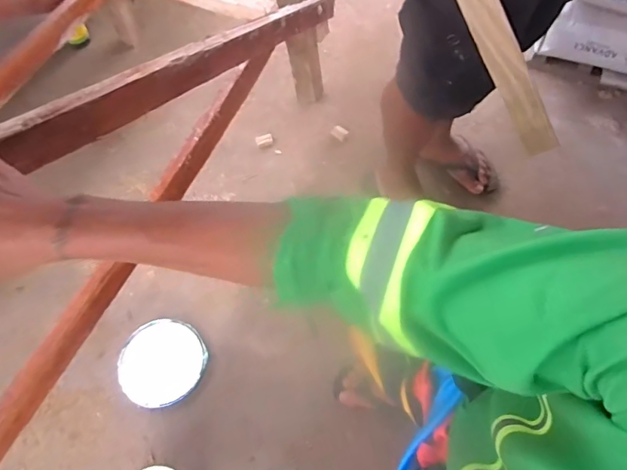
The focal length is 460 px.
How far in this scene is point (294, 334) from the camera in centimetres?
99.0

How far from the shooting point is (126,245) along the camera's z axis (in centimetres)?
33.2

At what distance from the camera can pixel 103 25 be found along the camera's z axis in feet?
4.58

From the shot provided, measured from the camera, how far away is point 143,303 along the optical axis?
39.25 inches

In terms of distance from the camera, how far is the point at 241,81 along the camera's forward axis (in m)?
0.96

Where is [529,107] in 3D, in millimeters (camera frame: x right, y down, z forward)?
(253, -150, 544)

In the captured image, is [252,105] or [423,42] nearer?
[423,42]

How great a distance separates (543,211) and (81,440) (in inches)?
43.59

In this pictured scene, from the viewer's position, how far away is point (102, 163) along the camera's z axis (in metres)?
1.15

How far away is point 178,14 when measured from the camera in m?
1.40

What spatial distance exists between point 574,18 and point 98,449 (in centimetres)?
135.6

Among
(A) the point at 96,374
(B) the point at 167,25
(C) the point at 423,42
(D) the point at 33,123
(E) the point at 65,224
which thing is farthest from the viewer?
(B) the point at 167,25

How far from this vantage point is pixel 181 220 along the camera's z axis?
338mm

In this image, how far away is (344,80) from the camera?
1.28 meters

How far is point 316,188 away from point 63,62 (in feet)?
2.87

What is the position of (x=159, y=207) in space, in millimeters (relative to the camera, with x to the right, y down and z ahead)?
(-110, -20, 331)

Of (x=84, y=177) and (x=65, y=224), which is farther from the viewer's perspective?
(x=84, y=177)

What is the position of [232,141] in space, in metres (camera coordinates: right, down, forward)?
(-0.205, -0.236, 1.177)

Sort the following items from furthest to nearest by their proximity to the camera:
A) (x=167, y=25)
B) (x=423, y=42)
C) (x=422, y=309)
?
(x=167, y=25)
(x=423, y=42)
(x=422, y=309)

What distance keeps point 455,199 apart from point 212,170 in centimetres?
58.9

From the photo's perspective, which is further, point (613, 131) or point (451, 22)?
point (613, 131)

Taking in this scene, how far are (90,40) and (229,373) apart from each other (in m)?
1.09

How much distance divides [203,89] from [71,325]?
31.73 inches
